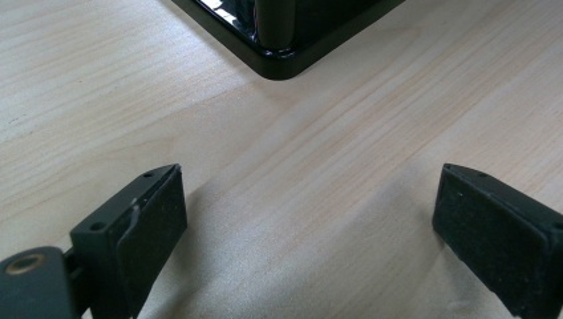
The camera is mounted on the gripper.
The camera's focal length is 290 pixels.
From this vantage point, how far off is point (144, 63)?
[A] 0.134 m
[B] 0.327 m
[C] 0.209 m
A

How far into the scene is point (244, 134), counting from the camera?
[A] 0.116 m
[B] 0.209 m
A

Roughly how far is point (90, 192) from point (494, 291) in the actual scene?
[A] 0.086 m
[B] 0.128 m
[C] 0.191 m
B

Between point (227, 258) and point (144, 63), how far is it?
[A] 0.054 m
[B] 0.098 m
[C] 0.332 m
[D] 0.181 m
B

